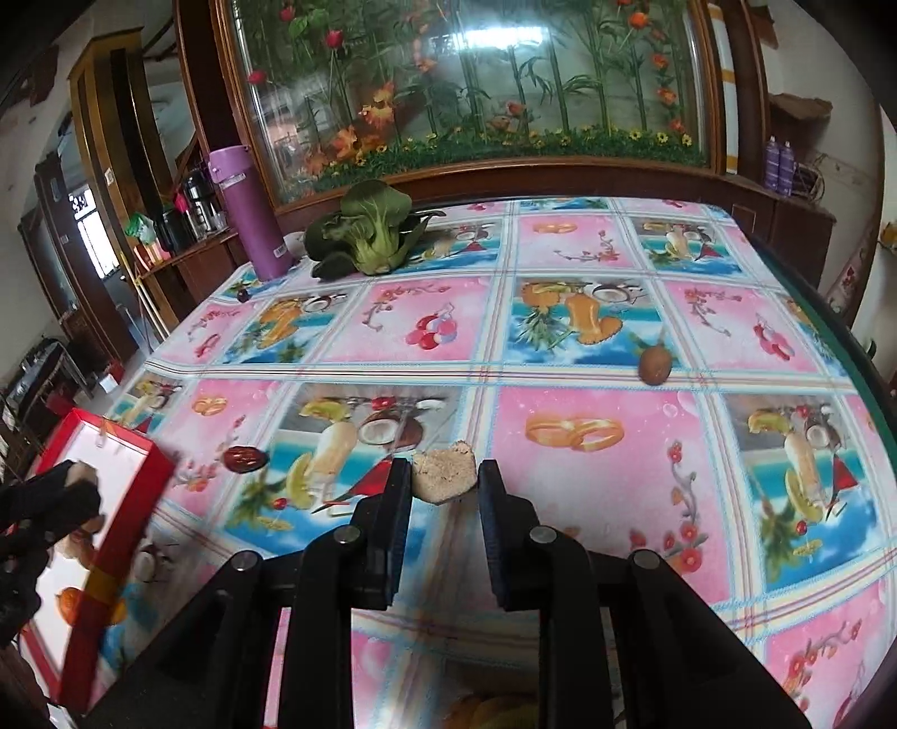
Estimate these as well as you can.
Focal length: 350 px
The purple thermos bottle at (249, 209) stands 8 inches high.
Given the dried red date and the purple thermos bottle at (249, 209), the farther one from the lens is the purple thermos bottle.
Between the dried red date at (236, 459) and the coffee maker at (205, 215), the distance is 70 inches.
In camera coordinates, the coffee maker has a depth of 51 inches.
